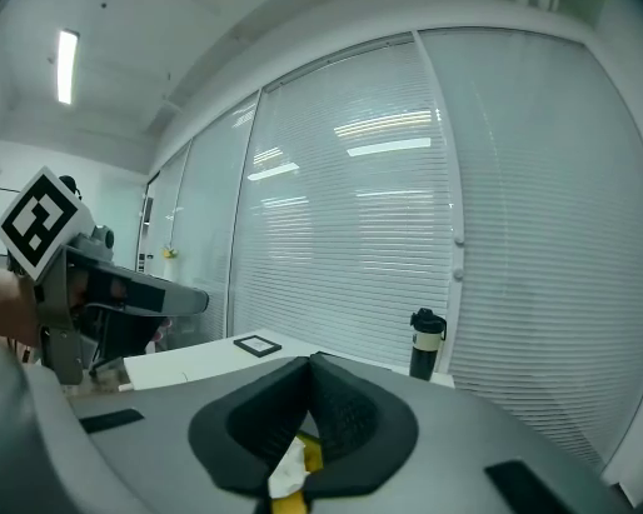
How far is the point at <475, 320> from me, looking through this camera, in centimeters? That's 47.8 centimeters.
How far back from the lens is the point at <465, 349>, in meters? The depth is 0.480 meters.
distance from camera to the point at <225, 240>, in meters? Approximately 1.063 meters.
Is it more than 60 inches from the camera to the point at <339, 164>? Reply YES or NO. NO
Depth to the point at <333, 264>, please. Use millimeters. I'd estimate 725 millimeters.
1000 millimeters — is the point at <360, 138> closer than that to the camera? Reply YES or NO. YES
